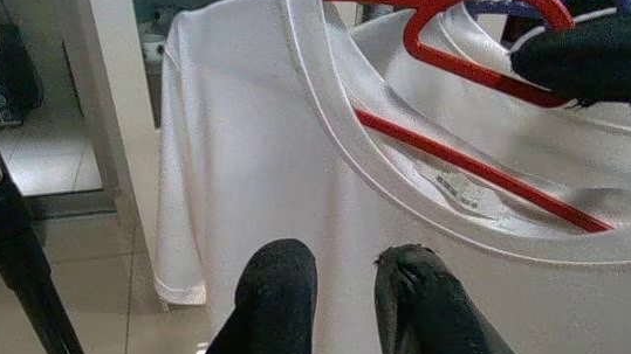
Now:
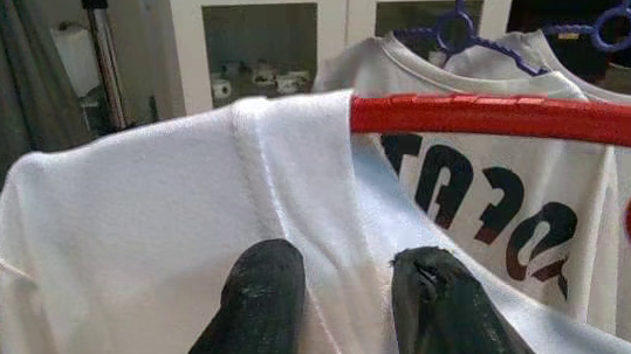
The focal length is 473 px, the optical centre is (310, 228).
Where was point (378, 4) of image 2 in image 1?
out of view
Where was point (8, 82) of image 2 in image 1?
out of view
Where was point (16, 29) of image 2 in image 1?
out of view
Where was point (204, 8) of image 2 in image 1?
out of view
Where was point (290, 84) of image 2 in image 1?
hidden
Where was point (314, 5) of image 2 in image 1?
out of view
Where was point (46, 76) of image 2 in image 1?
out of view
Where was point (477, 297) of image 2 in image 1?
on the gripper
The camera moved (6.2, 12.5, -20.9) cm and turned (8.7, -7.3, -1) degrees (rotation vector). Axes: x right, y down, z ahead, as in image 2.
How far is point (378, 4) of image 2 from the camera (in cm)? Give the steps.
Same point in image 1: out of view, so can't triangulate
Estimated depth: about 93.9 cm
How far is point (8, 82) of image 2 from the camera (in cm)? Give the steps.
Same point in image 1: out of view, so can't triangulate
Estimated depth: about 108.5 cm
